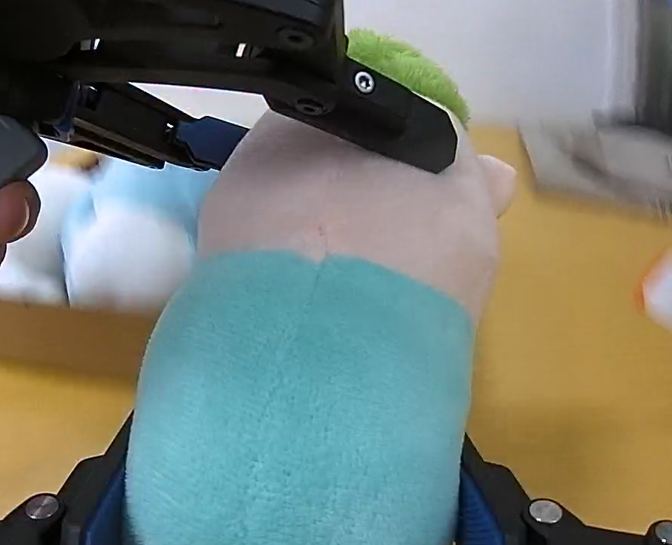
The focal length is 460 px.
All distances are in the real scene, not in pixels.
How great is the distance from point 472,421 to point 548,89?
2.827ft

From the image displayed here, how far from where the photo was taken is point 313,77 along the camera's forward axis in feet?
0.341

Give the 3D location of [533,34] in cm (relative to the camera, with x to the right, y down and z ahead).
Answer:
(42.4, -50.1, 82.6)

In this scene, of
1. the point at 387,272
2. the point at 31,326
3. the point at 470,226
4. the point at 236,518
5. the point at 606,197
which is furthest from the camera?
the point at 606,197

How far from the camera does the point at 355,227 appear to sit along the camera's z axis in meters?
0.118

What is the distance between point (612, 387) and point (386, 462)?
294mm

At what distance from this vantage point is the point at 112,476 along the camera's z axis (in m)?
0.083

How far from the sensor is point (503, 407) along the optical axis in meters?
0.296

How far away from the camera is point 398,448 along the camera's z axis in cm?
9.1

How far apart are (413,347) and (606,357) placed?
0.303 metres

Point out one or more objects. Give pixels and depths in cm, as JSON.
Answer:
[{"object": "yellow table", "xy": [577, 372], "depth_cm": 31.7}]

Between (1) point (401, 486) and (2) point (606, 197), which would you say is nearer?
(1) point (401, 486)

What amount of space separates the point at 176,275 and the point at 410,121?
0.236 m

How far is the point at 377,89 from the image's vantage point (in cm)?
11.3

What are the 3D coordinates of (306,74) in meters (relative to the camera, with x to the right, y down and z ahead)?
(-0.006, -0.047, 0.103)

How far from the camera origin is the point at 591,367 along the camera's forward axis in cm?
31.9

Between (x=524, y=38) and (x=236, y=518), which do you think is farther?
(x=524, y=38)

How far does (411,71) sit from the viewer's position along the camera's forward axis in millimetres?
158
